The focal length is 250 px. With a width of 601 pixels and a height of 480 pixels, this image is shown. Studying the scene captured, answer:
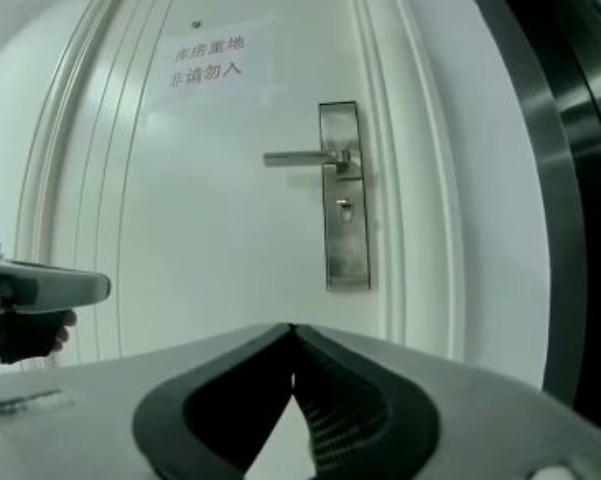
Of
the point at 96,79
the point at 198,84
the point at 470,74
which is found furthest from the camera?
the point at 96,79

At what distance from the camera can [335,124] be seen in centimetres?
39.9

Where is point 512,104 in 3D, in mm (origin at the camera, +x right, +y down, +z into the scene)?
(394, -231, 328)

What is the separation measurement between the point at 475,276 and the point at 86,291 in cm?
46.2

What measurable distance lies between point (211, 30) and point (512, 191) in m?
0.719

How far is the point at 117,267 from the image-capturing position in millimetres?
459

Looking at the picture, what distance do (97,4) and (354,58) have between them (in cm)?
95.1

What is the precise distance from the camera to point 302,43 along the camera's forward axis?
41.3 cm

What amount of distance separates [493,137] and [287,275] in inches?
16.62

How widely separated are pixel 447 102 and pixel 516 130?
142mm

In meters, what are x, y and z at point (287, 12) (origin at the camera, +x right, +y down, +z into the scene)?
(-0.029, -0.513, 0.418)

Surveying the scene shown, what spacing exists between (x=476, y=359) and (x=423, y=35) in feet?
1.879

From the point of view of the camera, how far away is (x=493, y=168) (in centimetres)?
33.4

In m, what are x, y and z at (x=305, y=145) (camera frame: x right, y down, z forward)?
(0.009, -0.165, 0.411)

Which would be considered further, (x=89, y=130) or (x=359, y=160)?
(x=89, y=130)

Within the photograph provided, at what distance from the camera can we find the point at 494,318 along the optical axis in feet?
1.079

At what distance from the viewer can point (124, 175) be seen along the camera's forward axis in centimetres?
46.2

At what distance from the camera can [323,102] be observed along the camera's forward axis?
40.7 centimetres

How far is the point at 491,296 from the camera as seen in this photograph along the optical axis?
33.0 cm

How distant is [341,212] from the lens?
39.4 centimetres

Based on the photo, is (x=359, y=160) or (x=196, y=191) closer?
(x=359, y=160)

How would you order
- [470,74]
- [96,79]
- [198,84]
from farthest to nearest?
[96,79]
[198,84]
[470,74]

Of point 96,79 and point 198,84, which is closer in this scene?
point 198,84
